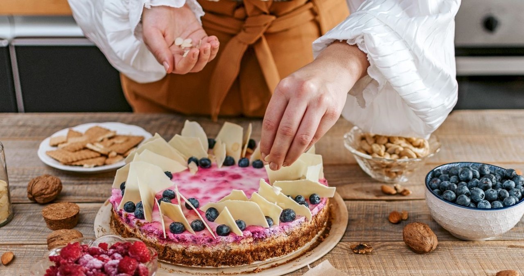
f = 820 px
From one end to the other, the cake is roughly 0.254 m.
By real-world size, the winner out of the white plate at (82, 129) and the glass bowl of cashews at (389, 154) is the white plate.
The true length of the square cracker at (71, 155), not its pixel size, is 0.072 m.
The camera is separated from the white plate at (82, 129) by 1.223 m.
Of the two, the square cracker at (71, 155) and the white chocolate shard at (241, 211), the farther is the square cracker.
